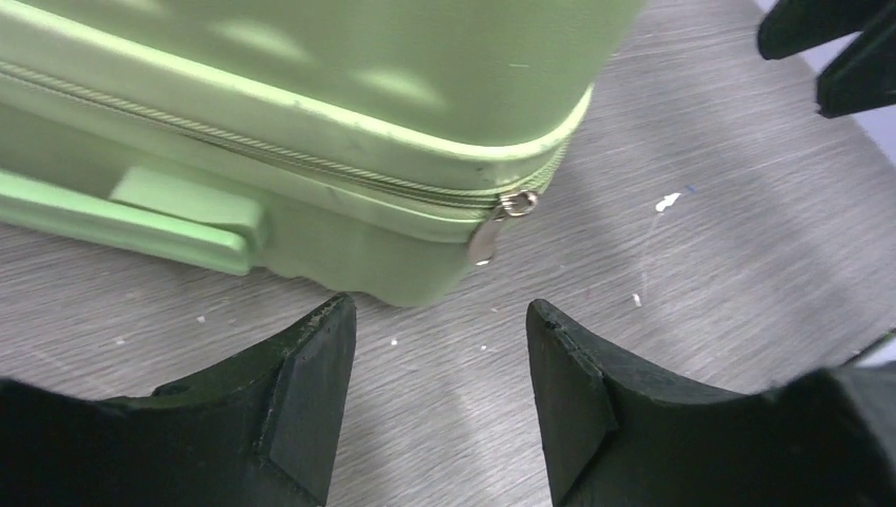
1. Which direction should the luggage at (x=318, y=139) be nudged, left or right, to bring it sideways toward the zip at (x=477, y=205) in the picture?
right
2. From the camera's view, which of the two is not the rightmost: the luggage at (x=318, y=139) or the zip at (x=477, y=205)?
the luggage
